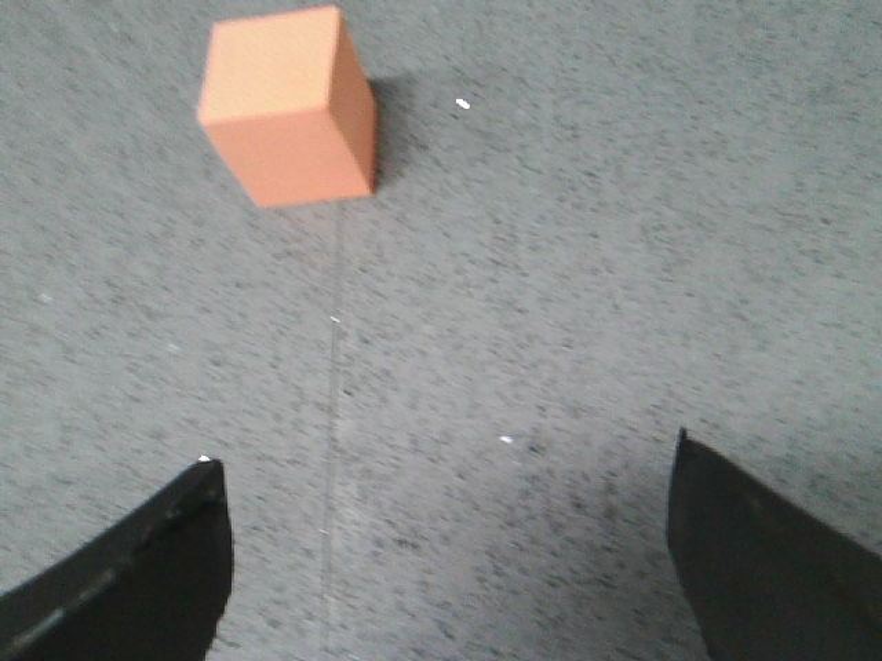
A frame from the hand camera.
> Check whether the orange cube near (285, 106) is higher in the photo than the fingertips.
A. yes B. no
A. yes
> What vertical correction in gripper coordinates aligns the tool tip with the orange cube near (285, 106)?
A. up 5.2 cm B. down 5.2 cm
A. up 5.2 cm
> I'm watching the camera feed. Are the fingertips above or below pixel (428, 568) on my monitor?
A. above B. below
A. above
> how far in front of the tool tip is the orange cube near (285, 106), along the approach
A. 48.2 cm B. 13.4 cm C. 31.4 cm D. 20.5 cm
D. 20.5 cm
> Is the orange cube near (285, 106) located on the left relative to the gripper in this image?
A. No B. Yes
B. Yes
